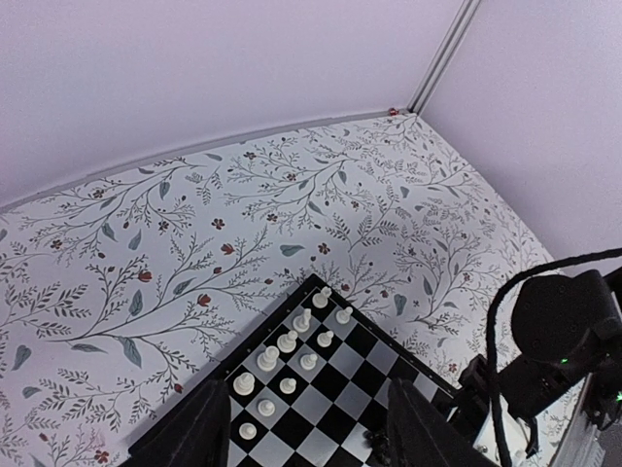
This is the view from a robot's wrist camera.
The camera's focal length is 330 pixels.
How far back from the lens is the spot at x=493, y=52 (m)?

Its depth is about 0.62 meters.

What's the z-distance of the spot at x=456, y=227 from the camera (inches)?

22 inches from the camera.

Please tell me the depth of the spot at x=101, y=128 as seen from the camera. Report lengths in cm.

It's 38 centimeters away.

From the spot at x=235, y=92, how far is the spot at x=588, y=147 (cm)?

About 71 centimeters apart.

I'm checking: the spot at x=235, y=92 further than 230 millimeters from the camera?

yes

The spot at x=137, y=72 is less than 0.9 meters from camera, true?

yes

